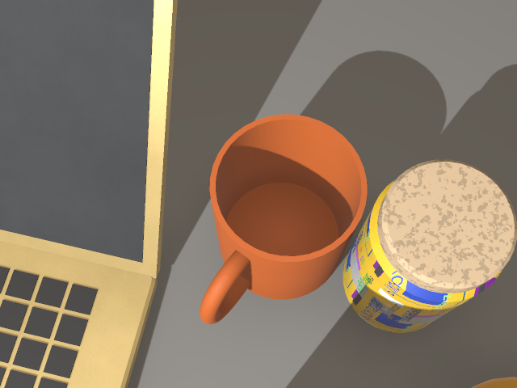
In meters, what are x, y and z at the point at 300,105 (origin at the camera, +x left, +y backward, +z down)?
(-0.029, -0.466, -0.062)

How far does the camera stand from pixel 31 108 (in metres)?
0.354

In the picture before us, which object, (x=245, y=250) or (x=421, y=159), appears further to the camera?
(x=421, y=159)

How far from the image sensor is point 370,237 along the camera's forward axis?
320mm

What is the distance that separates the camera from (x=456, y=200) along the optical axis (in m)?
0.306

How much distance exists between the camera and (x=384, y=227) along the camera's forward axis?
0.993 ft

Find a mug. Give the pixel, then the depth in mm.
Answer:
(282, 209), 435 mm

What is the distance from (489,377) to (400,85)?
205 millimetres

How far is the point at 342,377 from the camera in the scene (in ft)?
1.323

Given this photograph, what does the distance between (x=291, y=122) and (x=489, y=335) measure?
18.8cm

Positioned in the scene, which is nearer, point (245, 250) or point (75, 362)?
point (245, 250)

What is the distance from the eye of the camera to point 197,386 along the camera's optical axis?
401 mm

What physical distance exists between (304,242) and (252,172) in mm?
58

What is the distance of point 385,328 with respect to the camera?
1.313 feet

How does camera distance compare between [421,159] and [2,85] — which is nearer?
[2,85]

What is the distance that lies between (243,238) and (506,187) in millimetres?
181

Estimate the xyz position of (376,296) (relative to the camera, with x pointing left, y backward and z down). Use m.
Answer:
(-0.063, -0.351, 0.054)

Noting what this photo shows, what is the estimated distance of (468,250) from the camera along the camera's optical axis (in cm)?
29.8
